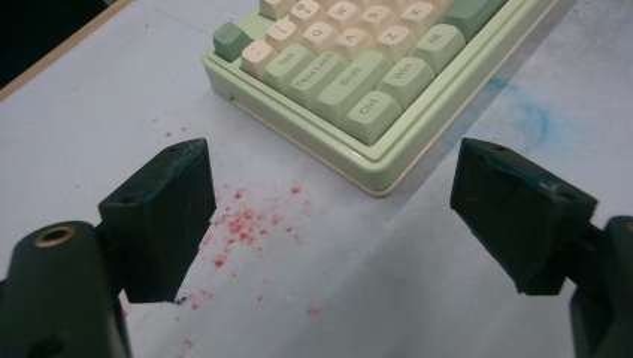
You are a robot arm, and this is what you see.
In the camera's frame, what displacement brings the keyboard at (357,73) to where the Ctrl key at (375,114) is? Give left/right, up/down and forward/back. 0.2 inches right, then 0.8 inches down, then 0.6 inches back
Given a maximum jaw aperture of 2 inches, is the Ctrl key too wide to be grasped between the jaws? No
